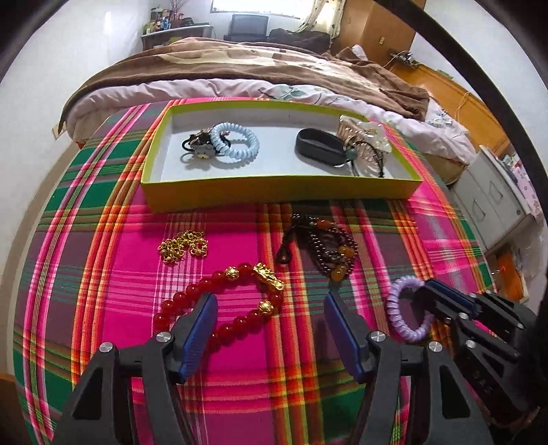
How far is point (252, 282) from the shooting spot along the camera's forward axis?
0.137m

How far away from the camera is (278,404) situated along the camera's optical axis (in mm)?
96

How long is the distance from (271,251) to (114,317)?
0.123 m

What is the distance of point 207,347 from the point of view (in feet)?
0.359

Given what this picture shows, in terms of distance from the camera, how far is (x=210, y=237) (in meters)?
0.150

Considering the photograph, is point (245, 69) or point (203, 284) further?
point (245, 69)

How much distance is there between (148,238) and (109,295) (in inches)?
2.10

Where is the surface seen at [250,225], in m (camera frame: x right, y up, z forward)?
(-0.017, 0.010, 0.162)

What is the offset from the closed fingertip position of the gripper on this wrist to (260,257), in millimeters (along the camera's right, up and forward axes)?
(-8, 22, 18)

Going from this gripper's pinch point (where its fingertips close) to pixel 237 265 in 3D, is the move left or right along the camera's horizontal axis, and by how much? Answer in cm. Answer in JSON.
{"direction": "left", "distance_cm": 2.3}

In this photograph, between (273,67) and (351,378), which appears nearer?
(351,378)

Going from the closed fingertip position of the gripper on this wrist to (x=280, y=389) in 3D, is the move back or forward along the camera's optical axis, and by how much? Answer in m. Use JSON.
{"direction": "back", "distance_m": 0.028}

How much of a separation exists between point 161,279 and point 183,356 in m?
0.075

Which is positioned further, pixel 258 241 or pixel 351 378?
pixel 258 241

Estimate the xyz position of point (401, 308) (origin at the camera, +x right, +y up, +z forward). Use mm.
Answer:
(106, -57, 141)

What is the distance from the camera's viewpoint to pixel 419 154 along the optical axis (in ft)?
1.034

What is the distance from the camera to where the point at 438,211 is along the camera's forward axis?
22.5 centimetres

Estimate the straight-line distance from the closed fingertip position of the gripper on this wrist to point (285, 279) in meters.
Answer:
0.017

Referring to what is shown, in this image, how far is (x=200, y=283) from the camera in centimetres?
12.5

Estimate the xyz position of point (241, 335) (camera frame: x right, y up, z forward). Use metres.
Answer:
(-0.018, -0.058, 0.117)

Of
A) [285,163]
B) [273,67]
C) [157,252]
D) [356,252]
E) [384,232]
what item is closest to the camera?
[157,252]

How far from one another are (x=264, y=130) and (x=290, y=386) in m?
0.262

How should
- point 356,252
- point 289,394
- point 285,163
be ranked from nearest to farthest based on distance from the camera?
point 289,394 → point 356,252 → point 285,163

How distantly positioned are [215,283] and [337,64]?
173.9 centimetres

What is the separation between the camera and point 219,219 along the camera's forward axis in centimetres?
16.0

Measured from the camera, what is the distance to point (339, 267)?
143 mm

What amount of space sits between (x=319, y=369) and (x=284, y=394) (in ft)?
0.088
